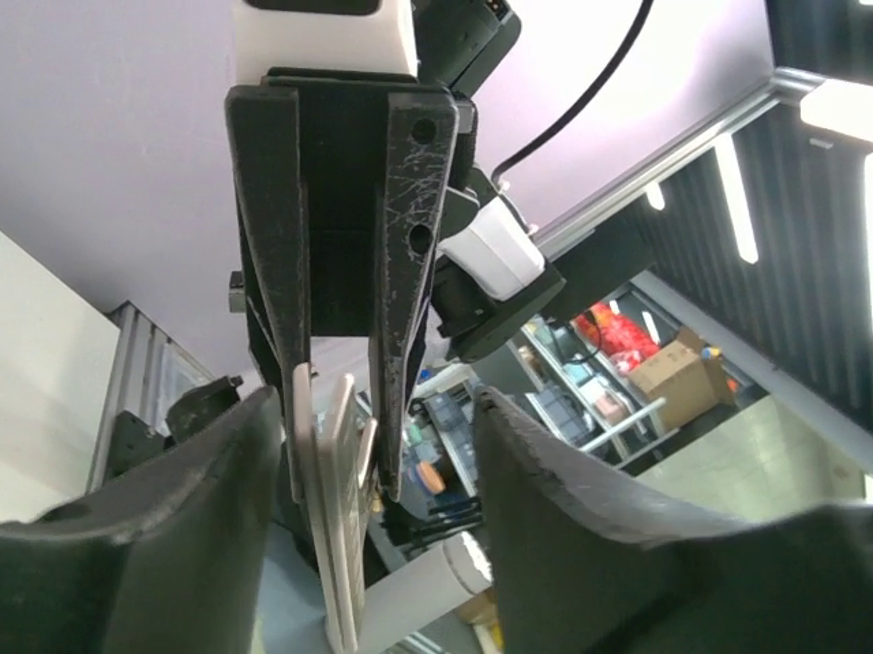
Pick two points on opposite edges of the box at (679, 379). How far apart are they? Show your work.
Physical size ≈ 53.9 cm
Opposite edges: (660, 352), (703, 412)
Size in pixels = √((703 - 660)² + (412 - 352)²) = 74 px
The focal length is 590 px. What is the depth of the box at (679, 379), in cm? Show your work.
Depth = focal length × physical size / size in pixels = 590 × 53.9 / 74 = 429.7 cm
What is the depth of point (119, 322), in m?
0.754
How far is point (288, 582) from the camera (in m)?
0.705
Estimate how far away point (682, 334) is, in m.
4.151
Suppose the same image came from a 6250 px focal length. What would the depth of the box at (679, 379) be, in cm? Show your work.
Depth = focal length × physical size / size in pixels = 6250 × 53.9 / 74 = 4552.4 cm
